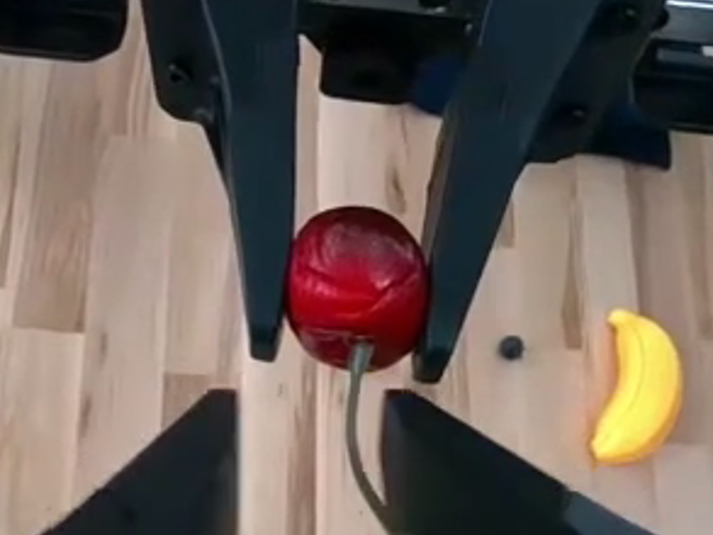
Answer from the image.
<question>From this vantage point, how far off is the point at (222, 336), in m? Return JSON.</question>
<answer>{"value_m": 0.441}</answer>
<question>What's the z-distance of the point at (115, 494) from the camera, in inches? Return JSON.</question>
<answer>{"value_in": 2.8}</answer>
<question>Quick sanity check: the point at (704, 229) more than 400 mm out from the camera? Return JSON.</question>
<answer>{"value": true}</answer>
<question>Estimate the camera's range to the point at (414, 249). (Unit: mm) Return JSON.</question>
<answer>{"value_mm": 115}</answer>
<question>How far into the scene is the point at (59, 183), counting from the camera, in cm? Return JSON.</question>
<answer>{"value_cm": 43.1}</answer>
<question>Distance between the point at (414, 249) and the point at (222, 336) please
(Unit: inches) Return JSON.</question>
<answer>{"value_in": 13.4}</answer>
